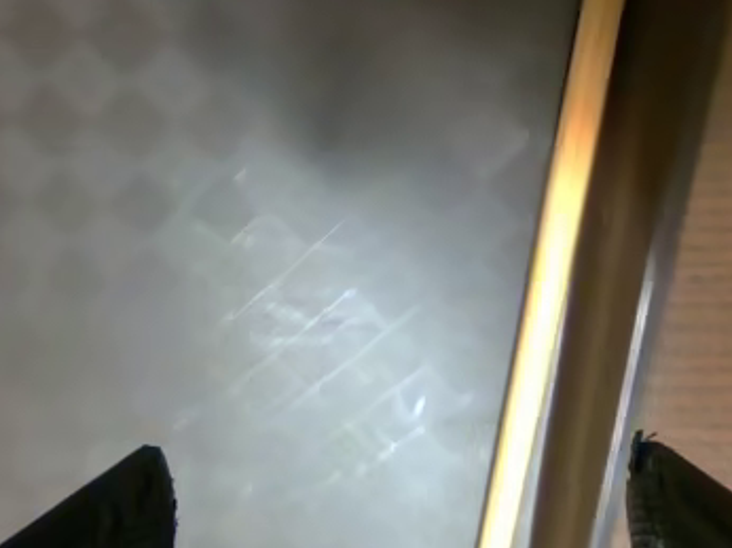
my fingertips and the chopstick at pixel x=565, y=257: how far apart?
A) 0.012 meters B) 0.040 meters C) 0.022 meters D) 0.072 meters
D
